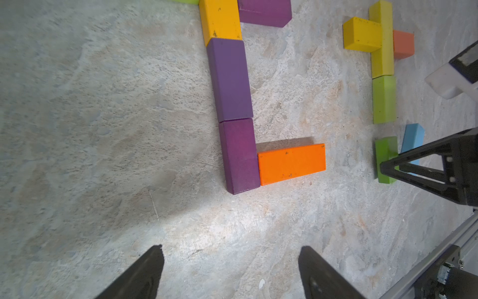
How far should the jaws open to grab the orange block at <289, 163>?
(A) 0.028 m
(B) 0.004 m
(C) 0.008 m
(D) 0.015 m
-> A
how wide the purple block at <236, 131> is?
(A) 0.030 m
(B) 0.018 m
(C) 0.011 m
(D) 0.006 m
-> A
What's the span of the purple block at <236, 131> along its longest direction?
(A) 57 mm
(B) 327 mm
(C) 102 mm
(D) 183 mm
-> A
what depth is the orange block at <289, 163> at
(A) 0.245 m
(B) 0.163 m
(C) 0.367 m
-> B
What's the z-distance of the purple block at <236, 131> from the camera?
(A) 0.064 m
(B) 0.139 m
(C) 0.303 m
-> B
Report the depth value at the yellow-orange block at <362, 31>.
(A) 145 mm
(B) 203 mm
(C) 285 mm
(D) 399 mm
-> B
